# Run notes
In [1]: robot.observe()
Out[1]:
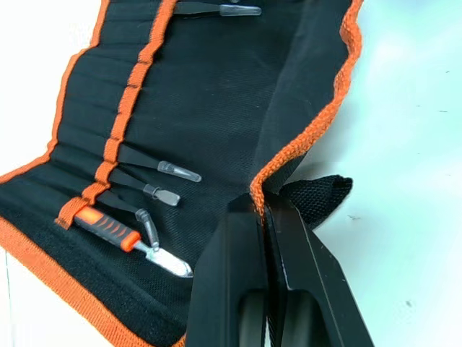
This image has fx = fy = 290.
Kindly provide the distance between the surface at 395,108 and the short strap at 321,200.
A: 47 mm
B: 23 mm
A

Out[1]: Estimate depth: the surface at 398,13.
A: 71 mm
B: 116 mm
B

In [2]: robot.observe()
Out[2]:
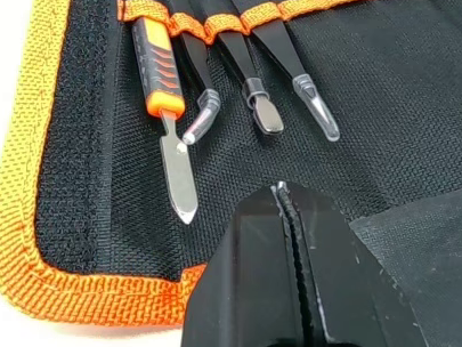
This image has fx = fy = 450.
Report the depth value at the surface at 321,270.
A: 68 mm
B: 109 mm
A

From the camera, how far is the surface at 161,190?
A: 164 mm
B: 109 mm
B

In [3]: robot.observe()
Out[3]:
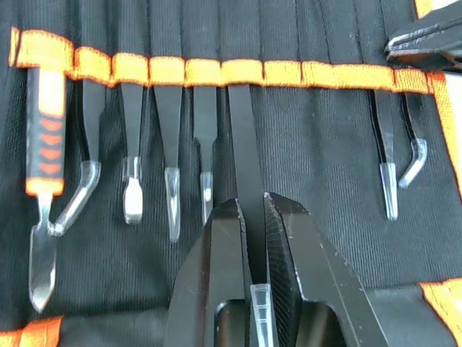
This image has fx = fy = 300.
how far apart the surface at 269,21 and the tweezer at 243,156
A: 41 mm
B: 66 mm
B

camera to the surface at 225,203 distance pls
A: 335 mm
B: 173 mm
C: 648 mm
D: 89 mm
D

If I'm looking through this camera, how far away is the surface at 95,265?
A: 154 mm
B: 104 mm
B

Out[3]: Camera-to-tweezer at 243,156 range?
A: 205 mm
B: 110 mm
B

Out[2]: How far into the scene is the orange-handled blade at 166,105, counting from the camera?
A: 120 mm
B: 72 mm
A

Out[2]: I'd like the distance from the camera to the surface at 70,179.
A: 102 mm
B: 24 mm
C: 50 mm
A

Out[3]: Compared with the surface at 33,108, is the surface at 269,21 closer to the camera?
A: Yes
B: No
B

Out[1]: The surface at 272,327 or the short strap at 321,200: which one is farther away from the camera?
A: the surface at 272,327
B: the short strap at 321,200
B

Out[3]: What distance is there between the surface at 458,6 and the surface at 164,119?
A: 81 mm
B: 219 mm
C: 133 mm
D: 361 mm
C

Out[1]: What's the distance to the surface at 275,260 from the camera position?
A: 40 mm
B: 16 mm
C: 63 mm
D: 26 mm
C

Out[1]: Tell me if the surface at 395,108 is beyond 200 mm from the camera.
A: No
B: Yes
A

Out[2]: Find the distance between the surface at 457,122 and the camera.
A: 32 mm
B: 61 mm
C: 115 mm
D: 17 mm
C

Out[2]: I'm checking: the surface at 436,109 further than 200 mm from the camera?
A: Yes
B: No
B

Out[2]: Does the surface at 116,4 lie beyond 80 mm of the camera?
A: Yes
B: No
A

